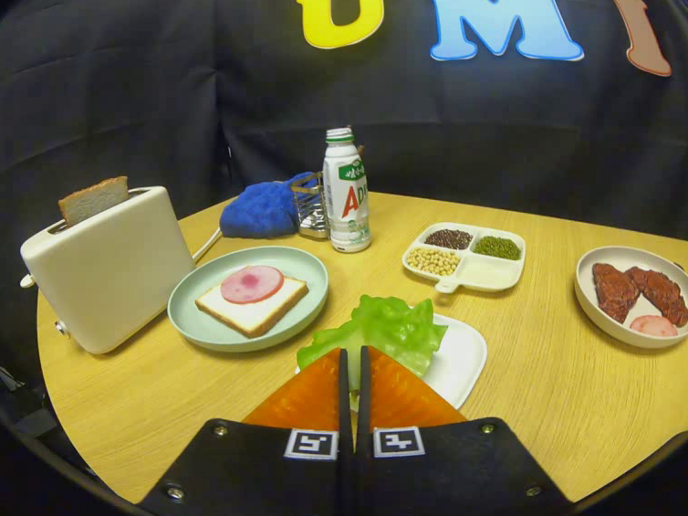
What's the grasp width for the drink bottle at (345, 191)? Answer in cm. 6.8 centimeters
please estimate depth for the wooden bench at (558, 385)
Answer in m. 0.190 meters
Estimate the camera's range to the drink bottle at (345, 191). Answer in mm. 424 millimeters
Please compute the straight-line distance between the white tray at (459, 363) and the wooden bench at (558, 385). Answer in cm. 10.5 centimeters
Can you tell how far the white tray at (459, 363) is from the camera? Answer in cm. 23.7 centimeters
